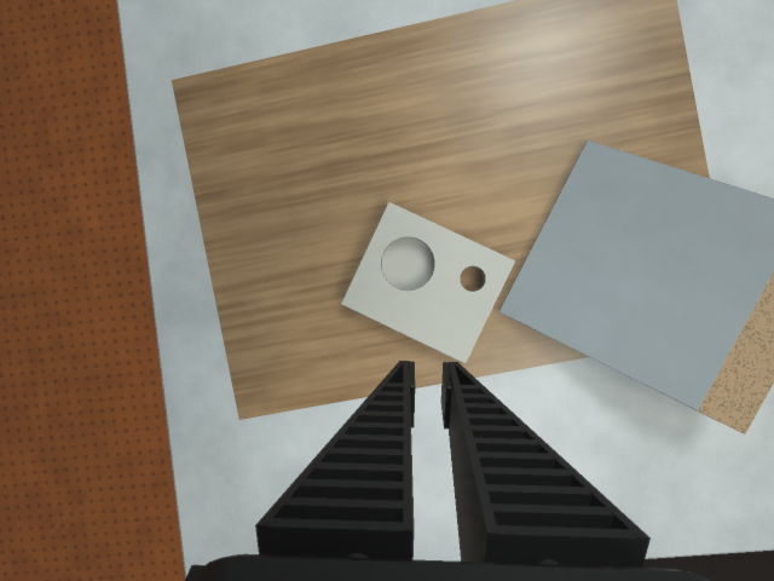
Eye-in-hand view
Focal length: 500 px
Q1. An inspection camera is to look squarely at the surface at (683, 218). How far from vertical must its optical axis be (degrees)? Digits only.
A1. 22

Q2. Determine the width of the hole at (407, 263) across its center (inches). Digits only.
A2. 1.3

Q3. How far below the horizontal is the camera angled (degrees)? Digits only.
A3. 86

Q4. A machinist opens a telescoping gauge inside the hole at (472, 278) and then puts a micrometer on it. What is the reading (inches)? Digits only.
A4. 0.6

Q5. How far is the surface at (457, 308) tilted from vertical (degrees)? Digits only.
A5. 90

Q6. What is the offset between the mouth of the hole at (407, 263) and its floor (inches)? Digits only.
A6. 0.4

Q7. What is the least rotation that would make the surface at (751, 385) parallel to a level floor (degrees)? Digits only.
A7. 0

